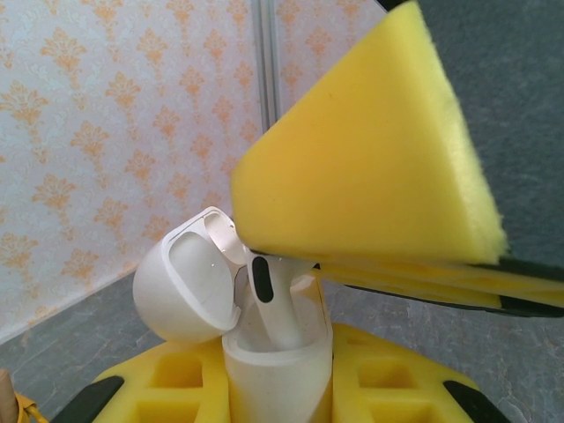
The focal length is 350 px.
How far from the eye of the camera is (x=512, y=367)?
0.367 m

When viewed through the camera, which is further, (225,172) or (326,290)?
(225,172)

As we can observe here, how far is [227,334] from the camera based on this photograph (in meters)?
0.064

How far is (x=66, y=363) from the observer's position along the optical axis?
16.24 inches

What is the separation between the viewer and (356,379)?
0.062 meters

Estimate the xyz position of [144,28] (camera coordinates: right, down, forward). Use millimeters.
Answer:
(-218, -302, 564)

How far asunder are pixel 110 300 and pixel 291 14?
0.645 metres

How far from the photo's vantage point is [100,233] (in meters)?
0.571

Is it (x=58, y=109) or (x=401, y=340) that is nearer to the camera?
(x=401, y=340)

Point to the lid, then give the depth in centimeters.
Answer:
[186,285], 6.0 centimeters

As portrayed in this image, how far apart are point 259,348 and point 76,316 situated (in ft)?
1.734

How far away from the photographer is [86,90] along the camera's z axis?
1.680ft

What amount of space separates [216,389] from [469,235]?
4.6cm

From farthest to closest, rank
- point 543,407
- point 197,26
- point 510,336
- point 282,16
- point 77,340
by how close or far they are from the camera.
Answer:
point 282,16 → point 197,26 → point 77,340 → point 510,336 → point 543,407

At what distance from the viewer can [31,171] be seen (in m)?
0.475

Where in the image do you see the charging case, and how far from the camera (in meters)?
[278, 371], 0.056 meters

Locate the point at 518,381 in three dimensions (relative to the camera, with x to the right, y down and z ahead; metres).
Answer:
(0.246, 0.173, 0.351)

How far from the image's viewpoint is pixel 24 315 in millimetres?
501

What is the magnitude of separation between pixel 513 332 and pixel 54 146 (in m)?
0.652
